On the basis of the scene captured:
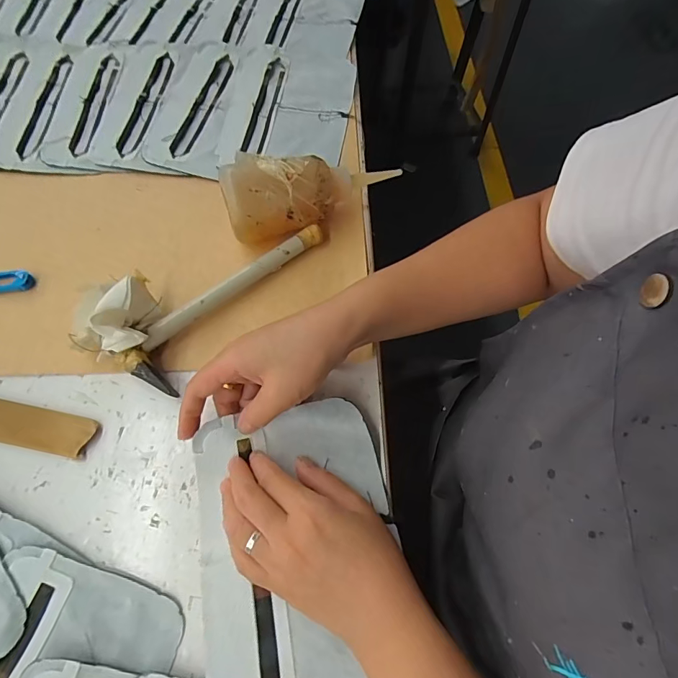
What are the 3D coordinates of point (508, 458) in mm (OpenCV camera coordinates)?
(88, 62, 217)

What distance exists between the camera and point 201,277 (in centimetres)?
37.7

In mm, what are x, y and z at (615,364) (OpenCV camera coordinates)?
(119, 11, 180)

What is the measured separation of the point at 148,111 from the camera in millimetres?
458

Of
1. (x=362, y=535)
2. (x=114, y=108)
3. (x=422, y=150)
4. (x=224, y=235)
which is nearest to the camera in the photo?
(x=362, y=535)

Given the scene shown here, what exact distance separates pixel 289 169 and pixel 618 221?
24.2cm

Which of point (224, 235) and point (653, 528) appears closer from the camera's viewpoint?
point (653, 528)

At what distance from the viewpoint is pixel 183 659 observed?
10.03 inches

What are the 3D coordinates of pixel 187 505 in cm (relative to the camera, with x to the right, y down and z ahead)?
(-10.7, 11.8, 29.6)

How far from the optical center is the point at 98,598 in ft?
0.877

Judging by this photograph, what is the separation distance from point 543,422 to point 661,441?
0.059m

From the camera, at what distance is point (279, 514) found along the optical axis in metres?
0.253

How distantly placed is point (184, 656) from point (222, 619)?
0.028 meters

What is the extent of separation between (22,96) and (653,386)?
619mm

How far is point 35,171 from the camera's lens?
1.353 ft

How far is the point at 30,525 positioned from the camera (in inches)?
11.15

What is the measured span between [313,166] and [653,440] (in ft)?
1.005

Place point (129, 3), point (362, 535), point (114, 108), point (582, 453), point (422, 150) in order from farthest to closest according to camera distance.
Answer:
point (422, 150)
point (129, 3)
point (114, 108)
point (362, 535)
point (582, 453)

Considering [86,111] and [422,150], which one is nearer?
[86,111]

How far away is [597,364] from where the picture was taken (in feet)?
0.616

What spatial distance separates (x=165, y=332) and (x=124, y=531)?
0.477 ft

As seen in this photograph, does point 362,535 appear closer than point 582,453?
No

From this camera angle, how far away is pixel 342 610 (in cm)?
23.6
